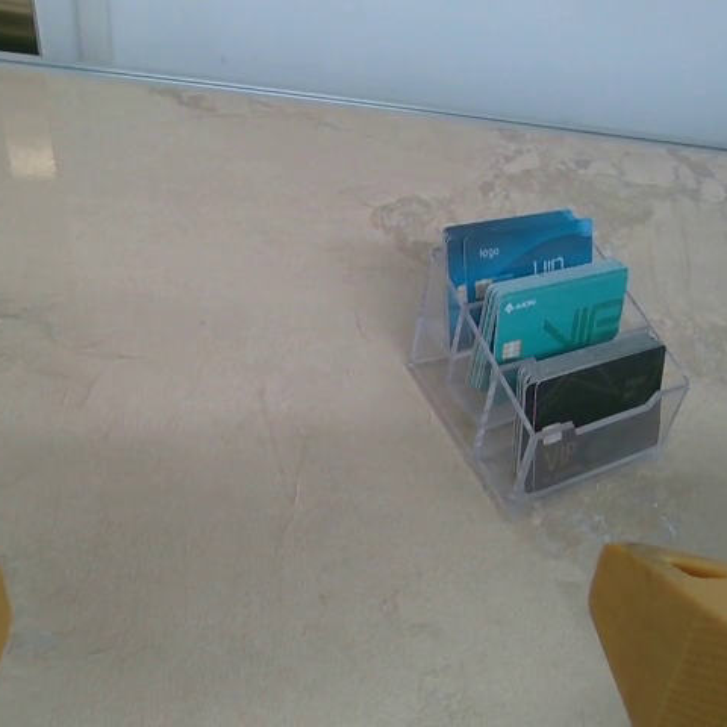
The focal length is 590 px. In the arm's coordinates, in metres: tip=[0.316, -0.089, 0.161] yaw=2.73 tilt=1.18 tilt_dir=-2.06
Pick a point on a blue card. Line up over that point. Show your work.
Blue card: pixel (521, 250)
Spot straight below the gripper: below the picture
Gap right in the picture ≈ 0.130 m
Gap up in the picture ≈ 0.201 m
Picture right, in the arm's axes = (cos(yaw), sin(yaw)) = (cos(2.73), sin(2.73)) = (-0.916, 0.400)
Picture up, in the arm's axes = (-sin(yaw), cos(yaw)) = (-0.400, -0.916)
Move = gap right × picture right + gap up × picture up = 0.130 × (-0.916, 0.400) + 0.201 × (-0.400, -0.916) = (-0.199, -0.132) m
Target = tip + move = (0.316, -0.089) + (-0.199, -0.132) = (0.117, -0.221) m
Length of the move = √((-0.199)² + (-0.132)²) = 0.239 m
Lined up already (within 0.02 m)? 0.239 ≥ 0.02, so no
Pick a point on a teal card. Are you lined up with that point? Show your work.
Teal card: pixel (555, 321)
Spot straight below the gripper: below the picture
Gap right in the picture ≈ 0.146 m
Gap up in the picture ≈ 0.168 m
Picture right, in the arm's axes = (cos(yaw), sin(yaw)) = (cos(2.73), sin(2.73)) = (-0.916, 0.400)
Picture up, in the arm's axes = (-sin(yaw), cos(yaw)) = (-0.400, -0.916)
Move = gap right × picture right + gap up × picture up = 0.146 × (-0.916, 0.400) + 0.168 × (-0.400, -0.916) = (-0.201, -0.095) m
Target = tip + move = (0.316, -0.089) + (-0.201, -0.095) = (0.115, -0.184) m
Length of the move = √((-0.201)² + (-0.095)²) = 0.222 m
Lined up (within 0.02 m)? 0.222 ≥ 0.02, so no
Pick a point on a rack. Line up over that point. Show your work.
Rack: pixel (499, 439)
Spot straight below the gripper: below the picture
Gap right in the picture ≈ 0.129 m
Gap up in the picture ≈ 0.128 m
Picture right, in the arm's axes = (cos(yaw), sin(yaw)) = (cos(2.73), sin(2.73)) = (-0.916, 0.400)
Picture up, in the arm's axes = (-sin(yaw), cos(yaw)) = (-0.400, -0.916)
Move = gap right × picture right + gap up × picture up = 0.129 × (-0.916, 0.400) + 0.128 × (-0.400, -0.916) = (-0.169, -0.066) m
Target = tip + move = (0.316, -0.089) + (-0.169, -0.066) = (0.147, -0.155) m
Length of the move = √((-0.169)² + (-0.066)²) = 0.181 m
Lined up already (within 0.02 m)? 0.181 ≥ 0.02, so no
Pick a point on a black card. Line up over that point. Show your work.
Black card: pixel (595, 396)
Spot straight below the gripper: below the picture
Gap right in the picture ≈ 0.161 m
Gap up in the picture ≈ 0.131 m
Picture right, in the arm's axes = (cos(yaw), sin(yaw)) = (cos(2.73), sin(2.73)) = (-0.916, 0.400)
Picture up, in the arm's axes = (-sin(yaw), cos(yaw)) = (-0.400, -0.916)
Move = gap right × picture right + gap up × picture up = 0.161 × (-0.916, 0.400) + 0.131 × (-0.400, -0.916) = (-0.200, -0.056) m
Target = tip + move = (0.316, -0.089) + (-0.200, -0.056) = (0.116, -0.145) m
Length of the move = √((-0.200)² + (-0.056)²) = 0.208 m
Lined up already (within 0.02 m)? 0.208 ≥ 0.02, so no
